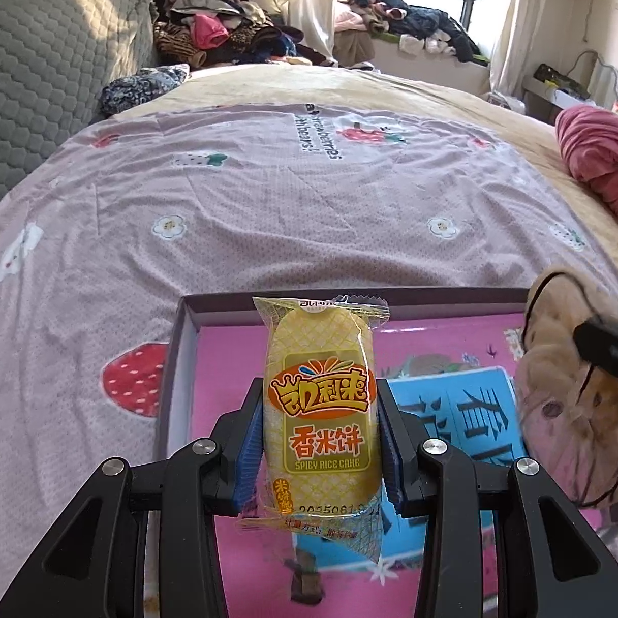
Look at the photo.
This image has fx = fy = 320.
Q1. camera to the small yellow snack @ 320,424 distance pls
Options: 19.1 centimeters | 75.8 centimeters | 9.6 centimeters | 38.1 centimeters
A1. 9.6 centimeters

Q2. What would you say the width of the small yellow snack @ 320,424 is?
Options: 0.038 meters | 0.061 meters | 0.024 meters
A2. 0.038 meters

